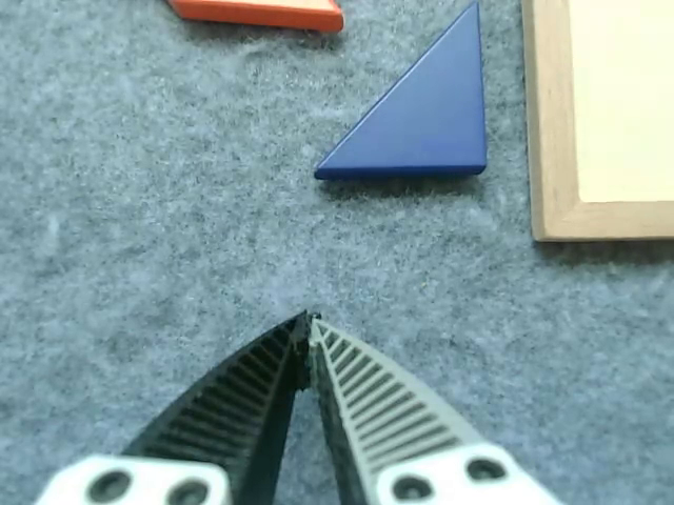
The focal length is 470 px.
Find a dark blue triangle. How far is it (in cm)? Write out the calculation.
Pixel: (421, 117)
Opposite edges: (393, 86), (481, 170)
Apparent size = sqrt((481 - 393)^2 + (170 - 86)^2) = 122 px
True size ≈ 3.3 cm
Distance = focal length * true size / apparent size = 470 * 3.3 / 122 = 12.7 cm
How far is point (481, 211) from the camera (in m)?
0.135
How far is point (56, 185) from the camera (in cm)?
14.3
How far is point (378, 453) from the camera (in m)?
0.081
